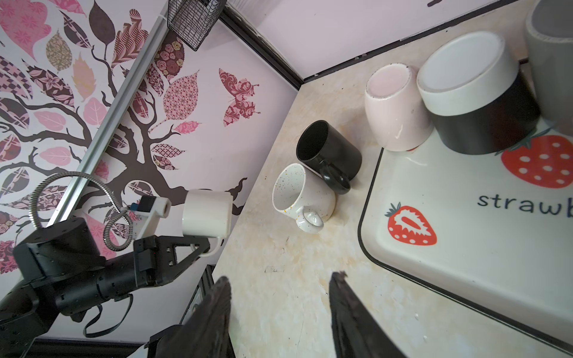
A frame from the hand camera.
In the camera's image, would moving the white mug at column 207, row 209 straight to the right head it toward the black mug at column 327, row 153? yes
If the screen darkens row by row starting at the bottom, which of the black mug at column 327, row 153 or the white mug at column 207, row 209 goes dark first? the white mug
To give the white mug at column 207, row 209 more sideways clearance from the black mug at column 327, row 153, which way should the white mug at column 207, row 209 be slid in the image, right or left? left
If a loop walks image rows from top to bottom, which of the white mug at column 207, row 209 or the black mug at column 327, row 153 does it hit last? the white mug
